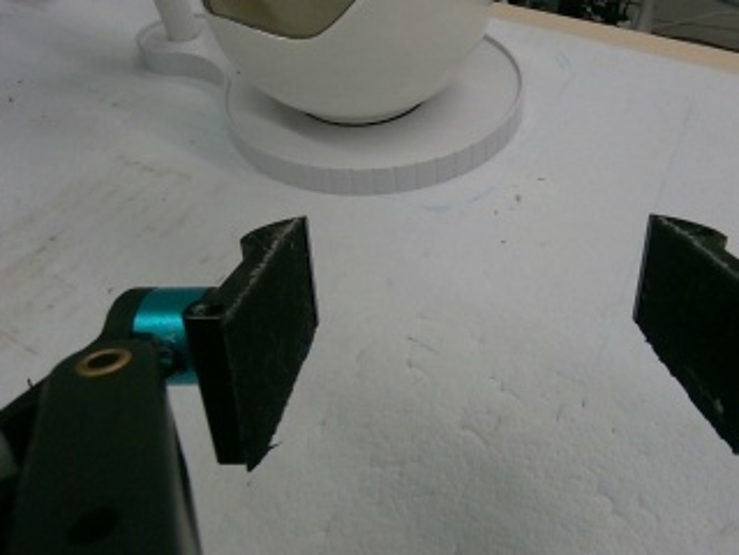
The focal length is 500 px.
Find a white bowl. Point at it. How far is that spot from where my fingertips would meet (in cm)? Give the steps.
Where the fingertips would meet: at (475, 306), depth ≈ 11.2 cm
White bowl: at (356, 75), depth ≈ 21.0 cm
Forward = object depth − fingertip depth = 21.0 − 11.2 = 9.8 cm
Right of the fingertips ≈ -4.2 cm
Down from the fingertips ≈ -9.1 cm
Total distance = √(forward² + right² + down²) = √(9.8² + (-4.2)² + (-9.1)²) = 14.0 cm
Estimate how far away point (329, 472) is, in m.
0.154
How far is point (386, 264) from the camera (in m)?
0.210
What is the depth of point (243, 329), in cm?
8.0
